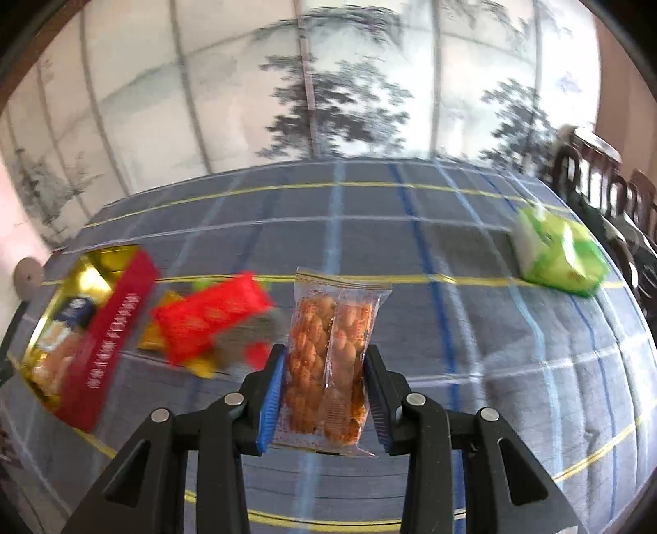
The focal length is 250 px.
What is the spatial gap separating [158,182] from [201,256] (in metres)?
1.025

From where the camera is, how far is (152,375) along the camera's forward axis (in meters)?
0.189

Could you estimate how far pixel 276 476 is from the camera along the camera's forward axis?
0.133 m

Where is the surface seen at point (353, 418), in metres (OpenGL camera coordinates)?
(0.012, -0.056, -0.094)

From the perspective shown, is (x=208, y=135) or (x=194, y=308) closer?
(x=194, y=308)

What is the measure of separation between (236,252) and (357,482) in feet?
0.900

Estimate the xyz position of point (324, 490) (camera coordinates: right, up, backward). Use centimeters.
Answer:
(0.1, -13.6, -12.5)

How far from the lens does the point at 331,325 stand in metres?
0.116

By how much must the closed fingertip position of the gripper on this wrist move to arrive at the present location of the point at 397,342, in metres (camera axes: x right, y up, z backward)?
(0.060, -0.012, -0.069)

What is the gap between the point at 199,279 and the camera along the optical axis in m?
0.272

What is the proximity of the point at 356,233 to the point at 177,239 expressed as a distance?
10.53 inches

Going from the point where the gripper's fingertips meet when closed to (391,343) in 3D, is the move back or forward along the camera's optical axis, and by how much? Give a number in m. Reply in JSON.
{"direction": "forward", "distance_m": 0.069}

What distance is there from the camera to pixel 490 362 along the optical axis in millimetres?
170

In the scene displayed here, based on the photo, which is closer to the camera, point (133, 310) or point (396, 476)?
point (396, 476)

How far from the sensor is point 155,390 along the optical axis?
0.178m

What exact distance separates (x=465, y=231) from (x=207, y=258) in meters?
0.339

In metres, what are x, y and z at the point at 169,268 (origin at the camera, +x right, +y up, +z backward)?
(-0.207, 0.022, -0.294)

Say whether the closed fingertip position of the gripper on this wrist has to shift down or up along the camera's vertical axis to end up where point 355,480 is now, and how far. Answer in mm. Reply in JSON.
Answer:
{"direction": "down", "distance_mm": 93}

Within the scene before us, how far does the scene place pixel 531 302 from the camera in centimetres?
20.6

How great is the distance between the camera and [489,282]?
0.759 ft

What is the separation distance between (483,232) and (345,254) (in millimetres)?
198

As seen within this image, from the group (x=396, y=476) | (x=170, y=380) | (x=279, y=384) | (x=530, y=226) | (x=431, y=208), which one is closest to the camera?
(x=279, y=384)

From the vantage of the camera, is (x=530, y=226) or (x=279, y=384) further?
(x=530, y=226)

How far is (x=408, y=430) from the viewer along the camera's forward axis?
65 mm

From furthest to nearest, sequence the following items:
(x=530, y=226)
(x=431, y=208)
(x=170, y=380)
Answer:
(x=431, y=208) > (x=530, y=226) > (x=170, y=380)

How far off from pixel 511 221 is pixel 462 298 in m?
0.211

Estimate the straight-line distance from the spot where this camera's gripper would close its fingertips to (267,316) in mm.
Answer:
82
